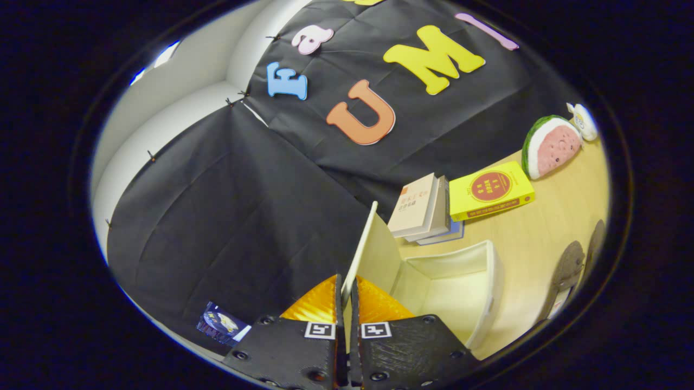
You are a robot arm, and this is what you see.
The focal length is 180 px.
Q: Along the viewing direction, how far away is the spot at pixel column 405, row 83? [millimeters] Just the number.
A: 574
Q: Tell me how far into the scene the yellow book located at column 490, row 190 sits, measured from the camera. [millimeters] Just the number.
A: 405
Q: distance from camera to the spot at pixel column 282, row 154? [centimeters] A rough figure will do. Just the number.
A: 101
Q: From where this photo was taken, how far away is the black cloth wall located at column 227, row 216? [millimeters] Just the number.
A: 721
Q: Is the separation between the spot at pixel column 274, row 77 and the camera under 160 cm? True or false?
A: true
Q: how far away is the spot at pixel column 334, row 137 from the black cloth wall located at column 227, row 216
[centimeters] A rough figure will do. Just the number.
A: 77
